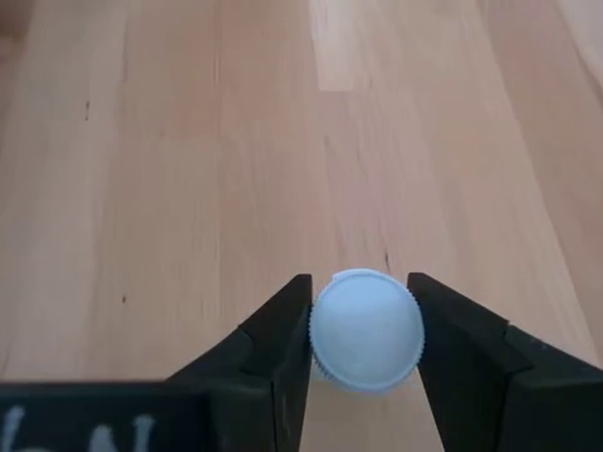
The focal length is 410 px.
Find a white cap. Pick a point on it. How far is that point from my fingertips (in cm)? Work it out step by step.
Where the fingertips would meet: at (369, 294), depth: about 10.9 cm
White cap: at (364, 328), depth: about 8.8 cm
Ahead = object depth - fingertip depth = 8.8 - 10.9 = -2.1 cm
Right of the fingertips: about -0.3 cm
Down from the fingertips: about 0.4 cm
Total distance = sqrt(ahead^2 + right^2 + down^2) = sqrt((-2.1)^2 + (-0.3)^2 + 0.4^2) = 2.2 cm
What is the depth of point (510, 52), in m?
0.213
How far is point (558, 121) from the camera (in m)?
0.196
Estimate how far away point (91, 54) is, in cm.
19.9
